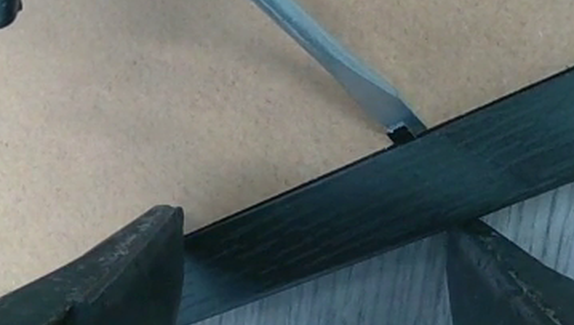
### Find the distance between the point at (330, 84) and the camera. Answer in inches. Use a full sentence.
From the viewpoint of this photo, the point at (330, 84) is 5.6 inches away.

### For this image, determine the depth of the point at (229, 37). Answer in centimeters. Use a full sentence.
The estimated depth of the point at (229, 37) from the camera is 15.2 centimeters.

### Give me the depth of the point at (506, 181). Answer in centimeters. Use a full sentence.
Measured from the camera, the point at (506, 181) is 12.8 centimeters away.

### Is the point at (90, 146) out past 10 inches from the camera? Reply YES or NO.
NO.

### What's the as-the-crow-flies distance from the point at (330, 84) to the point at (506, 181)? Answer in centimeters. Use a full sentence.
From the point at (330, 84) to the point at (506, 181) it is 4.1 centimeters.

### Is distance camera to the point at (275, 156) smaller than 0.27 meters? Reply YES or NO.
YES.

